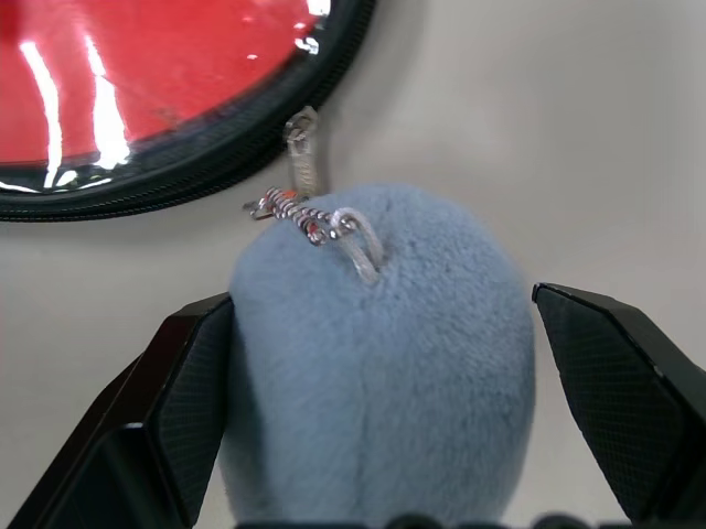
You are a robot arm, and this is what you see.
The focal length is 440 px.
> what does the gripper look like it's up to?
it looks like it's lining up to grab the fuzzy plush thing, or has just let go of it.
> Give an estimate of the distance between the spot at <265, 311> and the blue-grey plush charm located at <375, 375>.
0.024 m
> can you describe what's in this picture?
a fuzzy blue-grey plush thing with a cord loop and a little metal chain on top sits between two black gripper fingers. behind it at the top left is part of a shiny red item with a rounded black edge. everything is on a plain, pale surface.
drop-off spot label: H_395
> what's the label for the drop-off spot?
the drop-off spot is labelled H_395.
